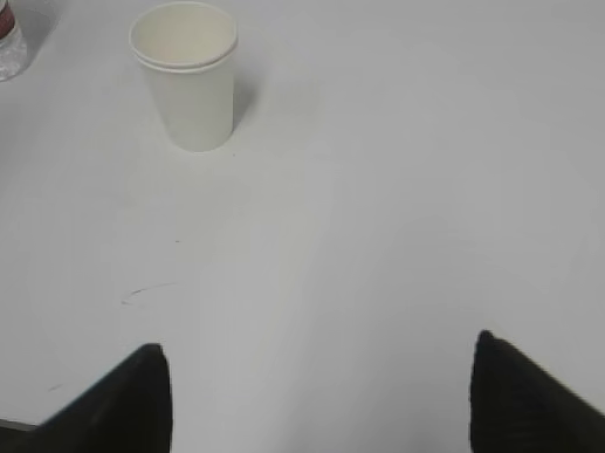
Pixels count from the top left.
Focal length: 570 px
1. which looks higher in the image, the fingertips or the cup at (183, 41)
the cup at (183, 41)
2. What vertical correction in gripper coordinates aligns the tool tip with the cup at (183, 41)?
up: 0.043 metres
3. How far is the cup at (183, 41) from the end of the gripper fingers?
0.369 metres
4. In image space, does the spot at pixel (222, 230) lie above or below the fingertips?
above
